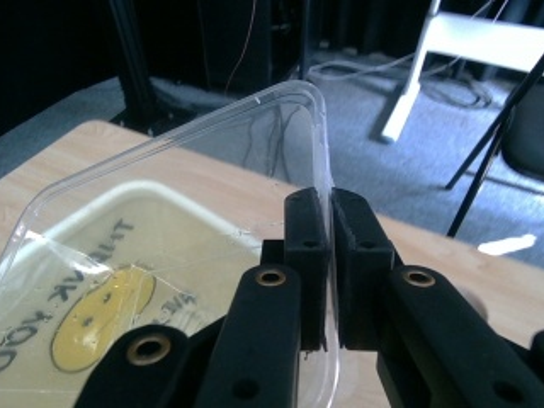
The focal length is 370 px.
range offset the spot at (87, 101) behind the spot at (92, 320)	128 cm
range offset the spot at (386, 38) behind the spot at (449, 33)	41 cm
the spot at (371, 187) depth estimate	134 cm
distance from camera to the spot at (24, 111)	134 cm
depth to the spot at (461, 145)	151 cm
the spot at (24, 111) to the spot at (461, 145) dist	168 cm
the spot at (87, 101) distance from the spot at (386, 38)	148 cm
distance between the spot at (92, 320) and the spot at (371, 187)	118 cm
